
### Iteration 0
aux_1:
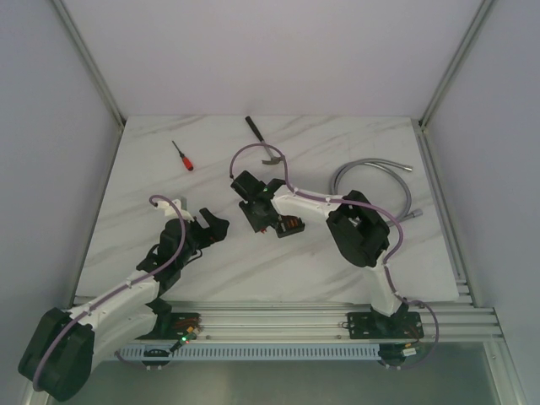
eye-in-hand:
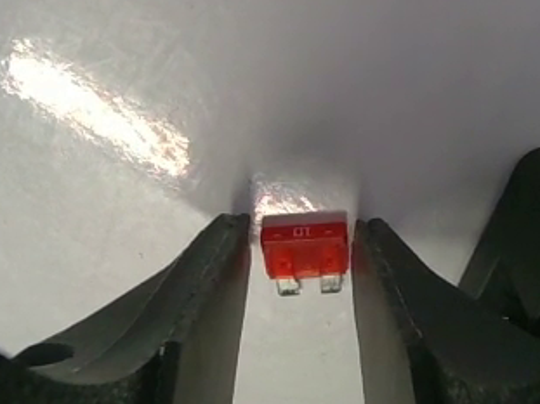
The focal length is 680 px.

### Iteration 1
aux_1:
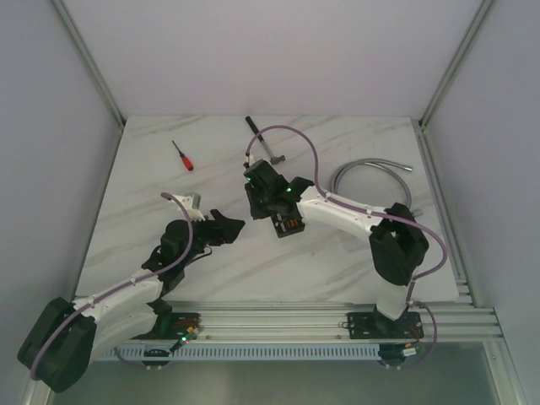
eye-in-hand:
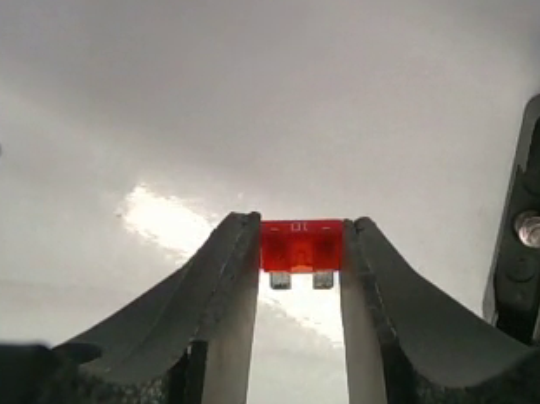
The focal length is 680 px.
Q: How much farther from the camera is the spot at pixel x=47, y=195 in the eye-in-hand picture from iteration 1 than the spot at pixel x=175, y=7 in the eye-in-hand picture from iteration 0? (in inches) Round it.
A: 6 in
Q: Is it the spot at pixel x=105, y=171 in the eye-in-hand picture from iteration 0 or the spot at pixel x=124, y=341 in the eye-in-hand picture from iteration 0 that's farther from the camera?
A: the spot at pixel x=105, y=171 in the eye-in-hand picture from iteration 0
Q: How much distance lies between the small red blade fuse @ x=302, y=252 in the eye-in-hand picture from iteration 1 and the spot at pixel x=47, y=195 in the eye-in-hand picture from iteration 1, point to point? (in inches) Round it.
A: 6 in
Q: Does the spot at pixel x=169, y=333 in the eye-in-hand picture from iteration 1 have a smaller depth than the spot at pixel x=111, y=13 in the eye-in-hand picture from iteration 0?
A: yes
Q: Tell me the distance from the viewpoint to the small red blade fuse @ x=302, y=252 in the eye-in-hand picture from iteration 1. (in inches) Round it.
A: 6 in
